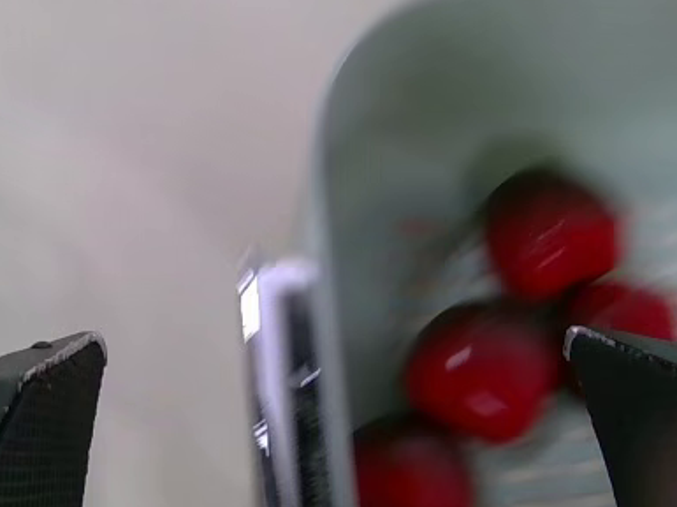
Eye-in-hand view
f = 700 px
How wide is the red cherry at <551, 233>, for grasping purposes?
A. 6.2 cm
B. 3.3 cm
B
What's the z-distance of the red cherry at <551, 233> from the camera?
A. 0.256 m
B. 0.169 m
B
